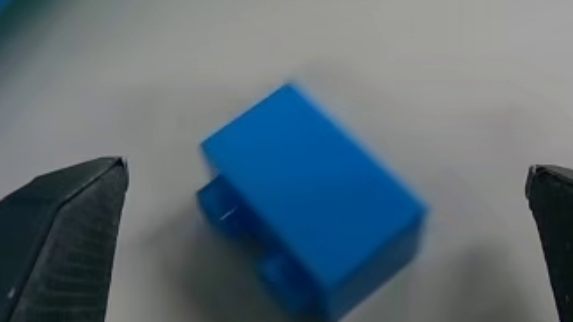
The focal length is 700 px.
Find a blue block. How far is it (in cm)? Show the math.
Position in the image: (299, 191)
Edge pixels: (236, 118), (379, 285)
Size in pixels = √((379 - 236)² + (285 - 118)²) = 220 px
Real size ≈ 3.3 cm
Distance from the camera = focal length · real size / size in pixels = 700 · 3.3 / 220 = 10.5 cm
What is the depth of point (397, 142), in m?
0.121
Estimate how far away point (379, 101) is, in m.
0.125
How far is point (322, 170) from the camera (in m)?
0.103
